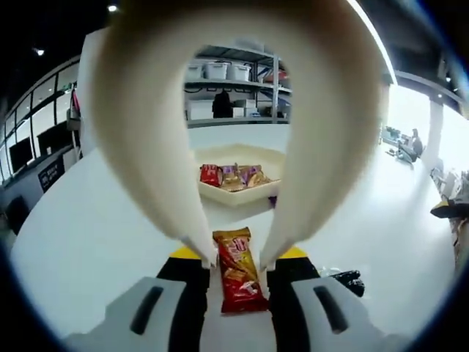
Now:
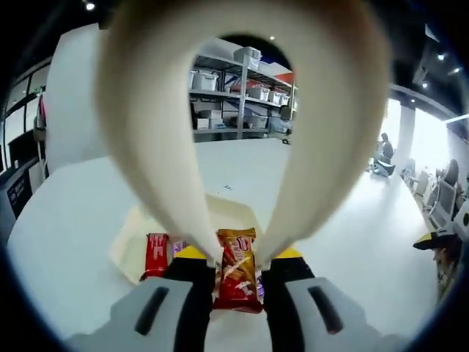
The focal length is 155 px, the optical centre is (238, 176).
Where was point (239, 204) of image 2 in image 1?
[274, 150]
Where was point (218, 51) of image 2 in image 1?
[249, 44]
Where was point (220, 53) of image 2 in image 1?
[250, 45]
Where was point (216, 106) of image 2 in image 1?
[250, 96]
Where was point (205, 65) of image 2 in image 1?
[237, 57]
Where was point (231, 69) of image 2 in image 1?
[262, 60]
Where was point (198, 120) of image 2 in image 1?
[234, 109]
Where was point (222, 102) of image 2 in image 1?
[256, 92]
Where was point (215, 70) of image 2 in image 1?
[247, 61]
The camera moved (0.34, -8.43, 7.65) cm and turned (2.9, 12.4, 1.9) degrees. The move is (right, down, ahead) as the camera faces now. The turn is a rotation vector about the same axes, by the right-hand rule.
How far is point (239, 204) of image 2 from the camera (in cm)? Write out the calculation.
Match in image 1: (274, 150)
Lens distortion: small
With the camera's turn undone = (274, 150) rotated by (-2.9, -12.4, -1.9) degrees = (239, 158)
Shift in y = 158 - 204 = -46 px
Pixels from centre = 158 - 176 = -18 px
Depth = (focal length × move down - pixels from centre × move ahead) / shift = (155 × (-8.43) - (-18) × 7.65) / (-46) = (-1306.65 - (-137.7)) / (-46) = -1168.95 / (-46) = 25.4 cm
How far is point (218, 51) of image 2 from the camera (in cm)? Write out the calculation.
Match in image 1: (249, 44)
Lens distortion: too large to triangulate
Depth by eye ≈ 215.0 cm
